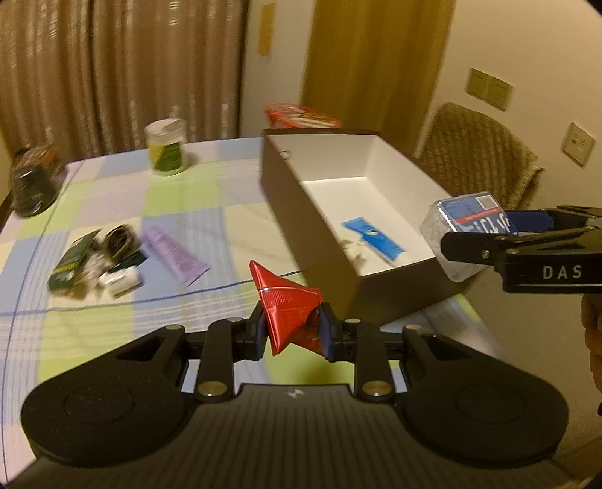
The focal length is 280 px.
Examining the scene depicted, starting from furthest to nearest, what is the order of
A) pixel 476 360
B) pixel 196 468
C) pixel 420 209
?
pixel 420 209, pixel 476 360, pixel 196 468

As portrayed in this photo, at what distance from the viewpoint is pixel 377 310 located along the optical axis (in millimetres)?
287

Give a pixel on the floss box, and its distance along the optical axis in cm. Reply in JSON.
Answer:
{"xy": [466, 218], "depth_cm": 17.6}

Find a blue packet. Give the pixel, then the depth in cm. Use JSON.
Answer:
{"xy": [372, 239], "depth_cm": 43.5}

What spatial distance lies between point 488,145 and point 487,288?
1.523 feet

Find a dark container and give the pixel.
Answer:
(32, 184)

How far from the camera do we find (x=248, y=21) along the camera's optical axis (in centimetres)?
104.9

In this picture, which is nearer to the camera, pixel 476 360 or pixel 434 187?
pixel 476 360

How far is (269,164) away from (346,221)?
16.1 cm

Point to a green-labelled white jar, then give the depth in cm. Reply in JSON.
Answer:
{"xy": [167, 146], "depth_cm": 48.9}

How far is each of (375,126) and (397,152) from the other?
1.413ft

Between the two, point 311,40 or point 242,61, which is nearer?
point 311,40

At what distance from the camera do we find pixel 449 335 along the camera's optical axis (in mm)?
324

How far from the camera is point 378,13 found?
57.7 cm

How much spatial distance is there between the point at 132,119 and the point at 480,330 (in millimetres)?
1661

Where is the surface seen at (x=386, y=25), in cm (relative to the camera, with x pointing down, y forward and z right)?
(-62.6, 61.0, 26.6)

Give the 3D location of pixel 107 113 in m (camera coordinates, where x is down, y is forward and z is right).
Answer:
(-0.670, 1.130, -0.999)

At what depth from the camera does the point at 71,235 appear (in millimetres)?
370

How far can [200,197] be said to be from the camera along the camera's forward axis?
19.18 inches

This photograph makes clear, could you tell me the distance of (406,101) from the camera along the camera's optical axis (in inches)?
32.58

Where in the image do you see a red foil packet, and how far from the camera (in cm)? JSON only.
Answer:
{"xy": [288, 309], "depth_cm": 13.6}

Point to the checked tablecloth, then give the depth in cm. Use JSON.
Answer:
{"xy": [113, 319], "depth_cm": 28.5}

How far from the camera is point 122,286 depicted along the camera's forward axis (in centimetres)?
30.7
